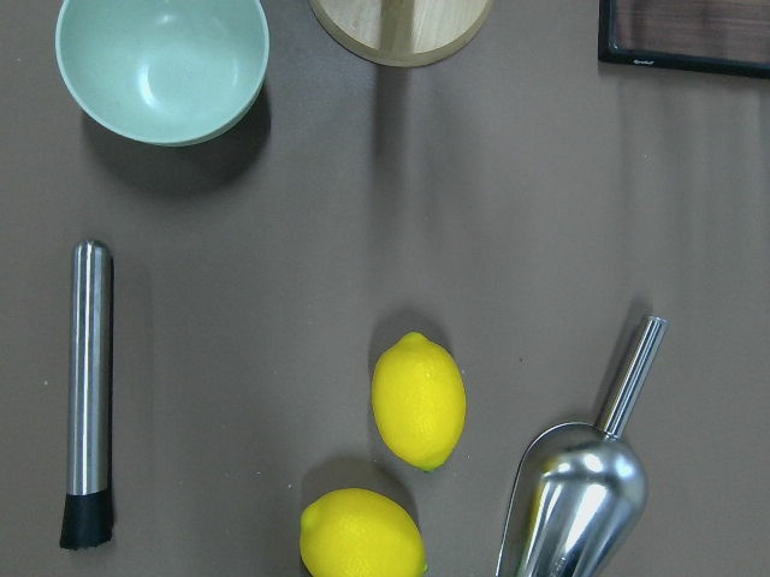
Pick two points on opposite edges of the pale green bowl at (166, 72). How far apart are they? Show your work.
True size ≈ 12.8 cm
Edge pixels: (61, 72), (265, 72)
Size in the image = 265 − 61 = 204 px
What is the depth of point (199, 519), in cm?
39.8
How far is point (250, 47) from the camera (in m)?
0.388
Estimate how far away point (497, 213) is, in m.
0.430
